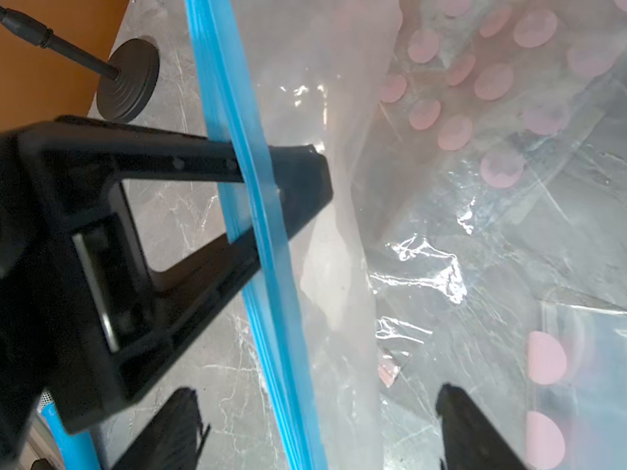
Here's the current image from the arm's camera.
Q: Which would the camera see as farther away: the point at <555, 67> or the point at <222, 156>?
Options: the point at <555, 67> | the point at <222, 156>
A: the point at <555, 67>
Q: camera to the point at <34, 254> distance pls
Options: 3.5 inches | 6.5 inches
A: 3.5 inches
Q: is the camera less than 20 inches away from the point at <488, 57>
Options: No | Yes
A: Yes
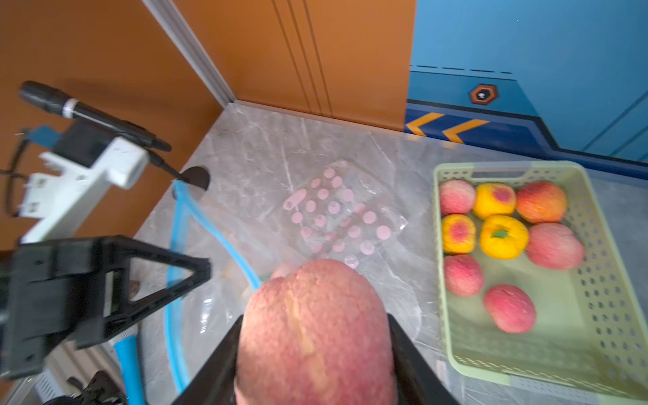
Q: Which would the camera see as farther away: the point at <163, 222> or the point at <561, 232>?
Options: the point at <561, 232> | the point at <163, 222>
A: the point at <163, 222>
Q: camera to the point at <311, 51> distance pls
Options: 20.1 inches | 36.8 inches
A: 20.1 inches
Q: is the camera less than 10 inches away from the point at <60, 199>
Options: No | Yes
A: Yes
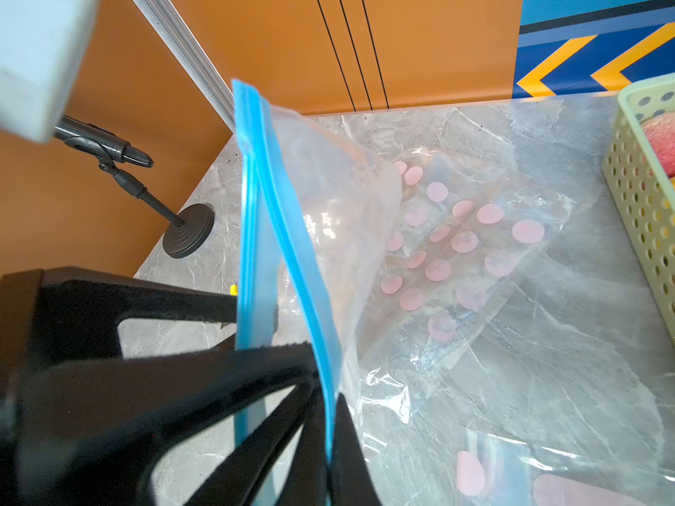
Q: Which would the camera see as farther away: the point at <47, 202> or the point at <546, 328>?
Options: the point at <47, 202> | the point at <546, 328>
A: the point at <47, 202>
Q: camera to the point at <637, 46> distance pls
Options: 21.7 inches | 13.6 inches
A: 13.6 inches
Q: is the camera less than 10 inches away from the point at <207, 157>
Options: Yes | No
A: No
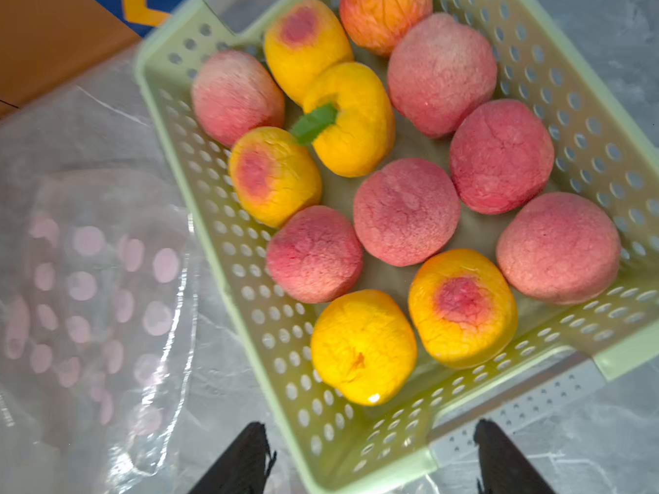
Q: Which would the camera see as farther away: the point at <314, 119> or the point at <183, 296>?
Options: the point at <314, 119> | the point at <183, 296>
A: the point at <183, 296>
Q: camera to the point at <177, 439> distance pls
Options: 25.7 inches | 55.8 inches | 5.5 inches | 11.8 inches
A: 11.8 inches
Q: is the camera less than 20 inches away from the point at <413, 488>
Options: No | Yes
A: Yes
